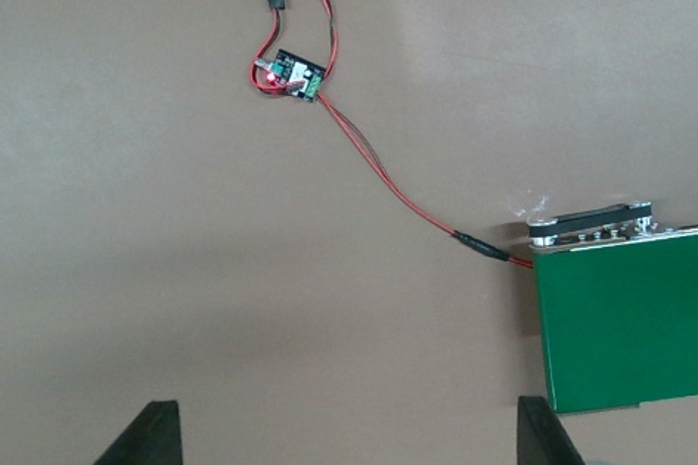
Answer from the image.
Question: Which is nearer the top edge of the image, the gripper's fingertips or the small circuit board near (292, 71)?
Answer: The small circuit board near (292, 71).

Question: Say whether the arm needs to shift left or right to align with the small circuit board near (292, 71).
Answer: Left.

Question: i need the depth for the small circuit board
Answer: 54.2 centimetres.

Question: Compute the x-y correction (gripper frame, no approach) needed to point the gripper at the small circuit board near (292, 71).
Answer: Left 8.1 centimetres / up 14.6 centimetres.

